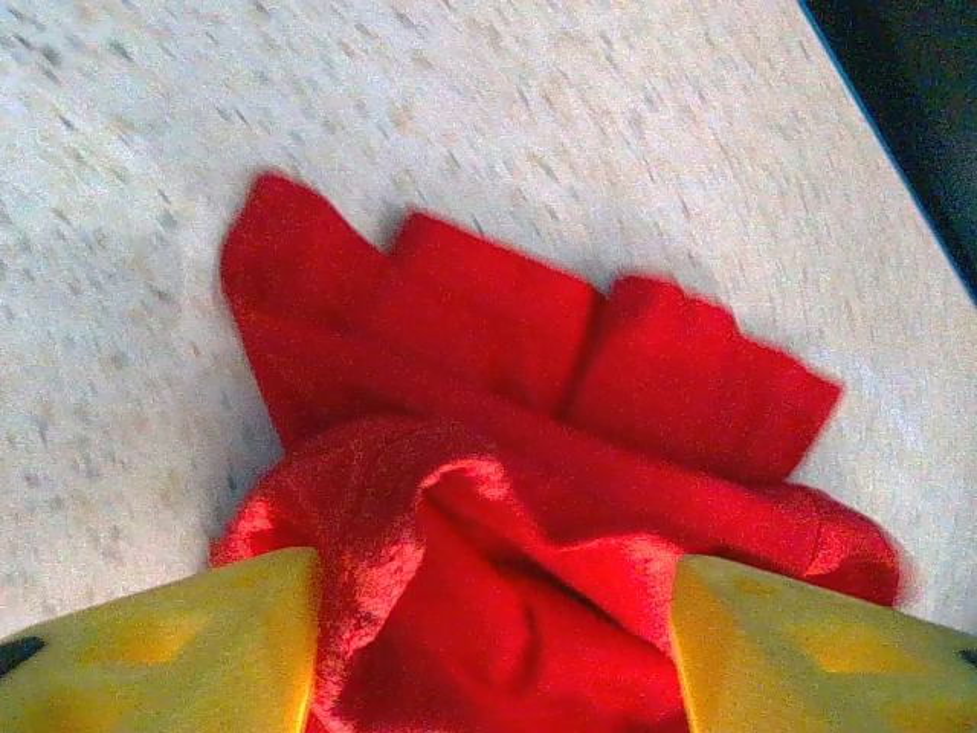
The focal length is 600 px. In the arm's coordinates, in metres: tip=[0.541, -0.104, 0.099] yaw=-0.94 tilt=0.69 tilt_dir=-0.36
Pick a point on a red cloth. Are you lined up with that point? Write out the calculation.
Red cloth: pixel (513, 442)
Going straight down, the gripper lands at: (328, 464)
Error right in the picture ~ 0.039 m
Error up in the picture ~ 0.007 m
Picture right, in the arm's axes = (cos(yaw), sin(yaw)) = (cos(-0.94), sin(-0.94)) = (0.590, -0.808)
Picture up, in the arm's axes = (-sin(yaw), cos(yaw)) = (0.808, 0.590)
Move = error right * picture right + error up * picture up = 0.039 * (0.590, -0.808) + 0.007 * (0.808, 0.590) = (0.029, -0.027) m
New position = tip + move = (0.541, -0.104) + (0.029, -0.027) = (0.570, -0.131) m
Length of the move = sqrt(0.029**2 + (-0.027)**2) = 0.040 m
Lined up (within 0.02 m)? 0.040 >= 0.02, so no
